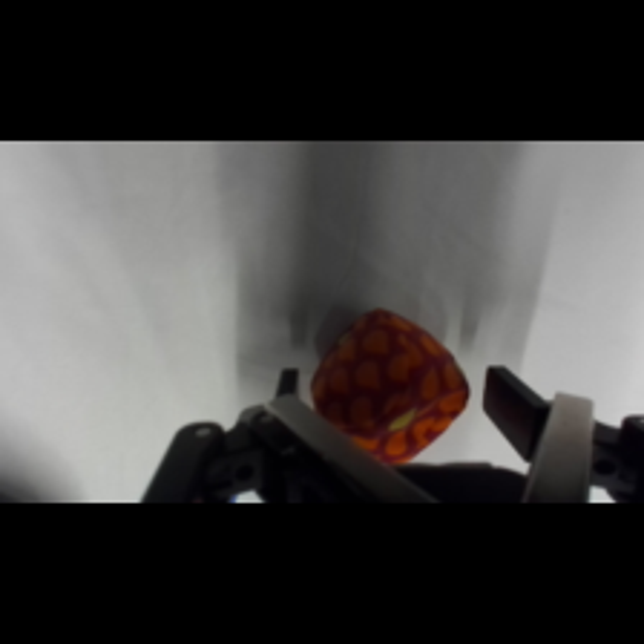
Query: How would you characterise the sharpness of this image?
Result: The image is rather soft and blurry, with little fine detail visible.
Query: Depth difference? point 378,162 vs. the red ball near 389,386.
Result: 1 inch.
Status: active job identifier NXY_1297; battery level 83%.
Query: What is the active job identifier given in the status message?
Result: The active job identifier is NXY_1297.
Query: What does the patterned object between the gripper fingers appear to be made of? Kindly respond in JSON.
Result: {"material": "fabric", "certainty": "apparent, not confirmed"}
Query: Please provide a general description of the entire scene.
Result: A rounded, somewhat square object with a red and orange scale-like pattern rests on a pale, plain surface. The dark and grey fingers of a gripper extend from the bottom of the view on either side of it. Soft shadows fall across the surface, and black bands border the image at the top and bottom.
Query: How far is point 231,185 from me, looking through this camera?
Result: 6 inches.
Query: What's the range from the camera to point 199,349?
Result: 7 inches.
